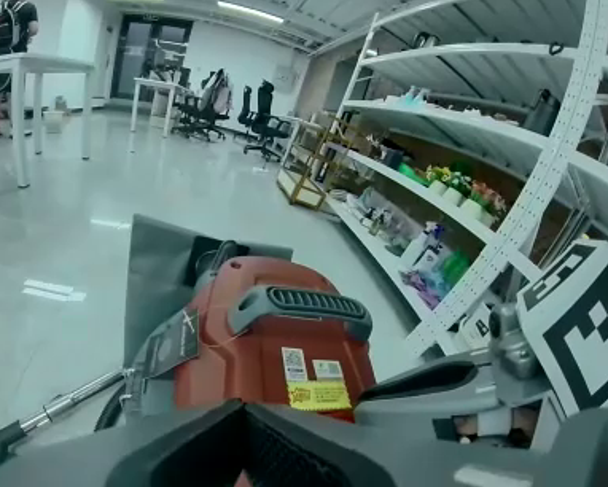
Camera-to-vacuum near (272, 344) range?
(a) 291 mm (b) 192 mm
(b)

Camera-to-spot at pixel (234, 144) range?
(a) 8380 mm (b) 2197 mm (c) 4291 mm (d) 16367 mm
(c)

Camera-to-spot at pixel (277, 155) range?
(a) 1903 mm (b) 4034 mm
(b)

